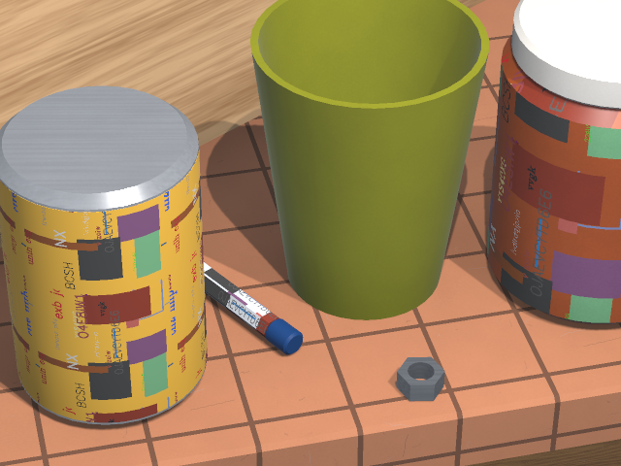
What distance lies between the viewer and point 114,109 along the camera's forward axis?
70.8cm

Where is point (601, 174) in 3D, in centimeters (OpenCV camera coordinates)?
(10.9, -2.2, 73.0)

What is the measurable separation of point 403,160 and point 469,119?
33mm

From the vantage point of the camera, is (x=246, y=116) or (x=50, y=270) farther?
(x=246, y=116)

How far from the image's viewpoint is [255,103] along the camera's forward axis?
2.923ft

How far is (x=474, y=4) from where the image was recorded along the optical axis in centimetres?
97.2

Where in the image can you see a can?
[104, 253]

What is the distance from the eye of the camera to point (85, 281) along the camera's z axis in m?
0.688

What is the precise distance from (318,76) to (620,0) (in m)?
0.125

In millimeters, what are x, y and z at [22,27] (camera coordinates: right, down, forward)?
(-114, -81, 770)

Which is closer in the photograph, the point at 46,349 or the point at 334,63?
the point at 46,349

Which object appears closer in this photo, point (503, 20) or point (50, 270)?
point (50, 270)

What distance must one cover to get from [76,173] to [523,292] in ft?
0.663

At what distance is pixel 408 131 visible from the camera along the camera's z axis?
71.5 centimetres

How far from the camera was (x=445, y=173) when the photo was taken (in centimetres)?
74.4

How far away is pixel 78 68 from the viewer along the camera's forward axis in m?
0.802

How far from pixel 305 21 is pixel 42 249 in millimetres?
156

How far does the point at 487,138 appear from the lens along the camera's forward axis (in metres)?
0.883
